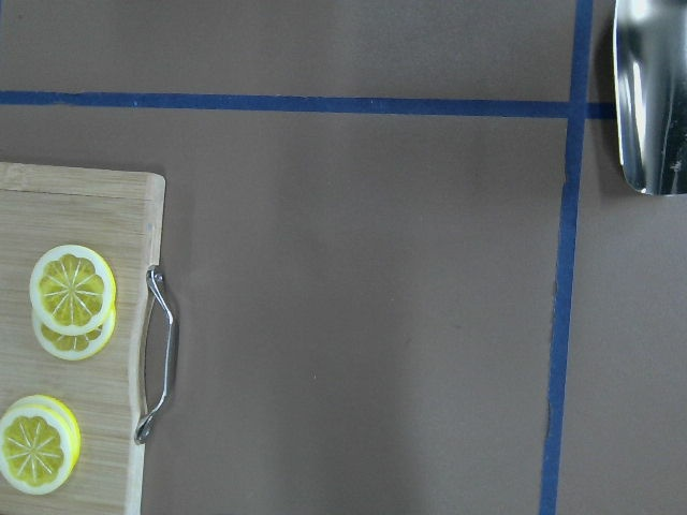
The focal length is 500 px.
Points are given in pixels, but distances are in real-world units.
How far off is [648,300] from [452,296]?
117 millimetres

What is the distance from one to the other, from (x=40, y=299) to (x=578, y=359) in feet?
1.132

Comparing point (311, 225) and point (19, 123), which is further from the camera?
point (19, 123)

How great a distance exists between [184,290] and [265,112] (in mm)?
132

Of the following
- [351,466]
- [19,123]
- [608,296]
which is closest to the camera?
[608,296]

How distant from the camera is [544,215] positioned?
0.307 meters

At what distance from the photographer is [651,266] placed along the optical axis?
30.0cm

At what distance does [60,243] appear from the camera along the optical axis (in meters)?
0.330

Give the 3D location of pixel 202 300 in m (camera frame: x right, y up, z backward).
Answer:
(-0.096, -0.030, -0.336)

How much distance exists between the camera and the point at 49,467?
1.064 feet

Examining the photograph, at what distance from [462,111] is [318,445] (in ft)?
0.772

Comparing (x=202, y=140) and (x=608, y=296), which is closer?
(x=608, y=296)

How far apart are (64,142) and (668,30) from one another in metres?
0.387

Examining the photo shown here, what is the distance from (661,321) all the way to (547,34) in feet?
0.617

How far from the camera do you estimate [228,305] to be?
0.333 meters

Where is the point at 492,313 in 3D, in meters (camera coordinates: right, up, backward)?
(0.093, -0.036, -0.312)

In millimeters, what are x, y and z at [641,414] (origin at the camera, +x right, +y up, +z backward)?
(181, -97, -301)

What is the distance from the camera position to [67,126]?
1.138 ft

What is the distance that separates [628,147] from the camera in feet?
0.952

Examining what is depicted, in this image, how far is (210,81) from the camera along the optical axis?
1.093 feet

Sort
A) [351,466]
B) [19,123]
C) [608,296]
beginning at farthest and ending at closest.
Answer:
[19,123] → [351,466] → [608,296]

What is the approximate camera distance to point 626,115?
0.942 ft
